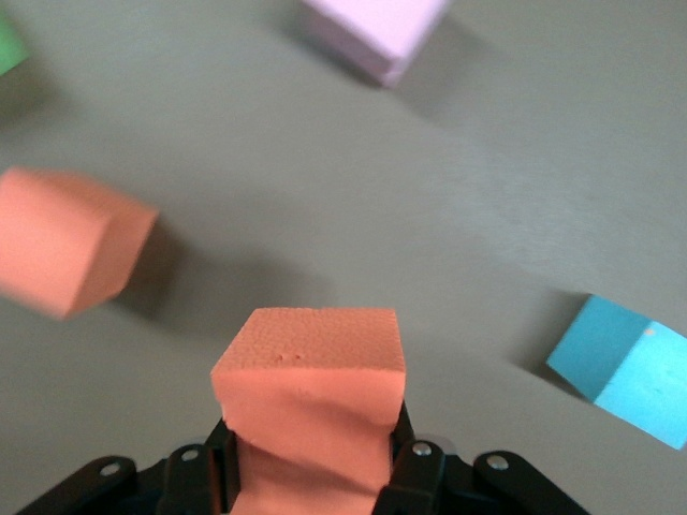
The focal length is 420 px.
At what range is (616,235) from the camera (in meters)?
0.282

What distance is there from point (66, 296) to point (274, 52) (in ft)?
0.629

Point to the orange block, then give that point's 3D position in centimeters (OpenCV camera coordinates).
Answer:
(311, 408), at (-1.0, 4.4, 12.3)

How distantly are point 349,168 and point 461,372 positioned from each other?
0.538 ft

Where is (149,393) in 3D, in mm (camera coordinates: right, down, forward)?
(-142, 97, 299)

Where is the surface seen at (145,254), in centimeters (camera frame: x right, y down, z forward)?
(-13.7, -0.3, 28.2)

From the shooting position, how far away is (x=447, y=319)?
291 mm

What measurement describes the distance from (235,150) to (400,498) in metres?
0.238

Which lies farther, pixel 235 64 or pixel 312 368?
pixel 235 64

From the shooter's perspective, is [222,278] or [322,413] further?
[222,278]

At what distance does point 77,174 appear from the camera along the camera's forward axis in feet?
0.902

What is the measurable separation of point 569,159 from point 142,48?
0.944 ft

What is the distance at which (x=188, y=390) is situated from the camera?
0.298 metres

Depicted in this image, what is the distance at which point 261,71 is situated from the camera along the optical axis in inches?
10.47

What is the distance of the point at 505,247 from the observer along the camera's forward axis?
283mm

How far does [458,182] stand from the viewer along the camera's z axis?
0.907ft

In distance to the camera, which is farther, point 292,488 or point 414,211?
point 414,211

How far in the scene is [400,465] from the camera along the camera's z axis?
0.107 m
